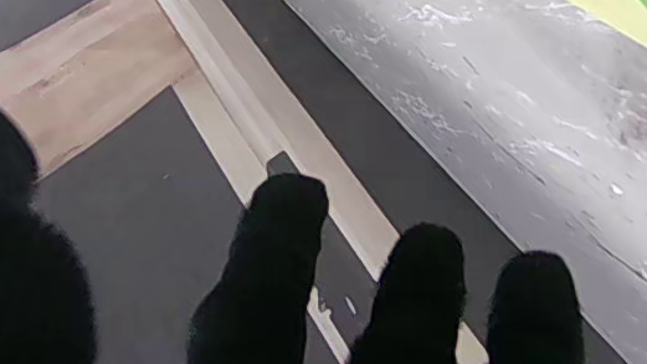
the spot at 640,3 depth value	0.217 metres
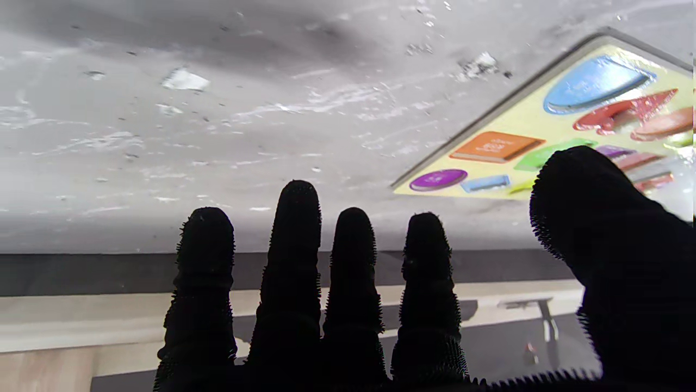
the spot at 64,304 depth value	0.364 metres
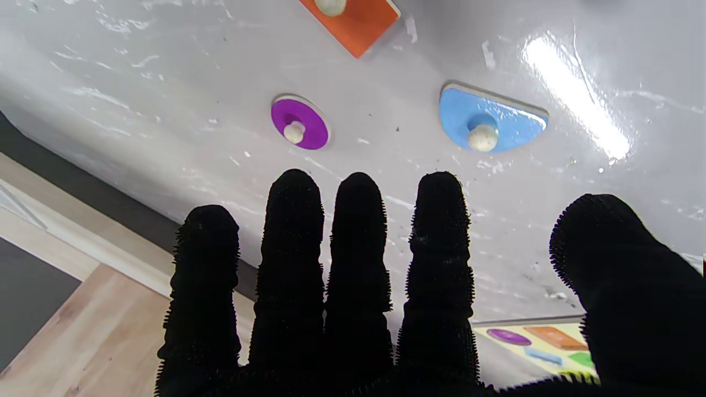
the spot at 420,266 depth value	0.094 metres
